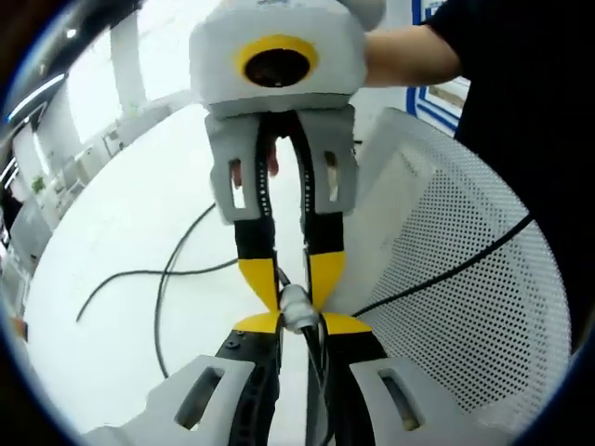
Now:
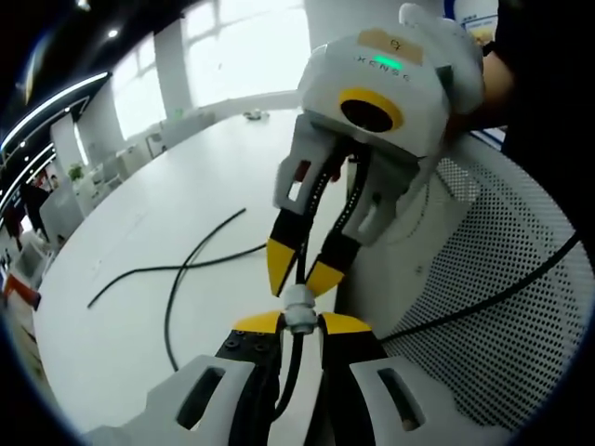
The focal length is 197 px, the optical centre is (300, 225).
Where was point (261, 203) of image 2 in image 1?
hidden
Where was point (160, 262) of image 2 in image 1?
[140, 265]
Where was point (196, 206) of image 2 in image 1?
[163, 205]
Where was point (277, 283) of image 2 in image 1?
moved
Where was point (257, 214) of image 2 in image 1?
hidden
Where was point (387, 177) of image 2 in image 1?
moved
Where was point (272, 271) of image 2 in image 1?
moved
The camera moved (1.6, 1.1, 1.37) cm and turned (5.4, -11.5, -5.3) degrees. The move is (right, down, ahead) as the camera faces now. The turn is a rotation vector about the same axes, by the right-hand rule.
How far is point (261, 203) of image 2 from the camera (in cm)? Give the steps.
Match in image 1: hidden, so can't triangulate
Estimated depth ≈ 44.0 cm
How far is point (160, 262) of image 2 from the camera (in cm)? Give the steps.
Match in image 1: (140, 265)
Lens distortion: too large to triangulate
Estimated depth ≈ 31.9 cm
